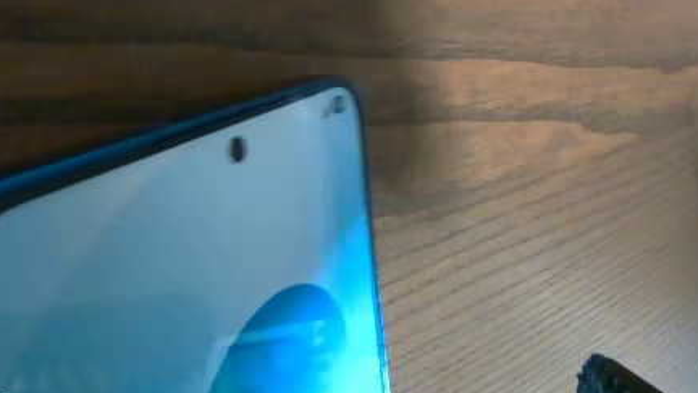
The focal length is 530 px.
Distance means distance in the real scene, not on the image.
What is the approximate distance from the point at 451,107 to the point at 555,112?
40mm

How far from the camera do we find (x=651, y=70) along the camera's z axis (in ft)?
0.55

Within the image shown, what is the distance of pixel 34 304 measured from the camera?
0.07 m

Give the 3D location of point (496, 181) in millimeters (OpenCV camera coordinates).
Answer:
(39, -4, 136)

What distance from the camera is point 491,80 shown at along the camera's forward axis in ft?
0.42

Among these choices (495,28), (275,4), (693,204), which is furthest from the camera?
(693,204)

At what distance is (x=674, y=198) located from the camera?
7.75 inches

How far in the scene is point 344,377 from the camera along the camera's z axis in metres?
0.11

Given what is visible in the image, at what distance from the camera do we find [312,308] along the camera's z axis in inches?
3.94

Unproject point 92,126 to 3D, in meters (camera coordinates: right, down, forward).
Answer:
(-0.039, -0.011, 0.082)

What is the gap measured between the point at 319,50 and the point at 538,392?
0.14 metres

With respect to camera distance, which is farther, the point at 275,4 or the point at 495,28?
the point at 495,28

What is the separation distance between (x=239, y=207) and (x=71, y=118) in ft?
0.09

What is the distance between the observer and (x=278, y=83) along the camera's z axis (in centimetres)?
9.7

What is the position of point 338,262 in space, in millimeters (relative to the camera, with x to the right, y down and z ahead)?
(-2, 13, 104)

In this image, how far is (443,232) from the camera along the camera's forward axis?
13.0cm

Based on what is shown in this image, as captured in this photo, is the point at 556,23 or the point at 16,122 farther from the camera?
the point at 556,23

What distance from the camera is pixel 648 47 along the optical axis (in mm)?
162

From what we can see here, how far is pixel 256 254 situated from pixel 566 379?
0.14 metres

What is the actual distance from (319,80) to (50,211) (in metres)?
0.05

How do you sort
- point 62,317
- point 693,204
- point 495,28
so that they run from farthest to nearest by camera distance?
point 693,204 > point 495,28 > point 62,317

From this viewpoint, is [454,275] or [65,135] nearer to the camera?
[65,135]
